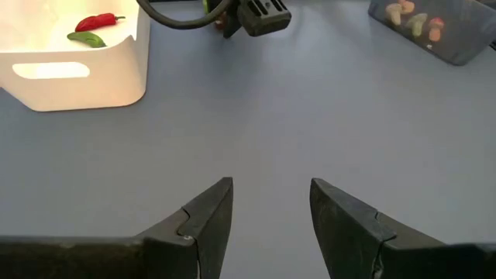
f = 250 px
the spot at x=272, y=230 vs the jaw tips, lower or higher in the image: lower
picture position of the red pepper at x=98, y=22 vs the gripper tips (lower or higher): higher
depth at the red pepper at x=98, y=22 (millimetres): 333
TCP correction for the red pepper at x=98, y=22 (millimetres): 215 left / 93 up
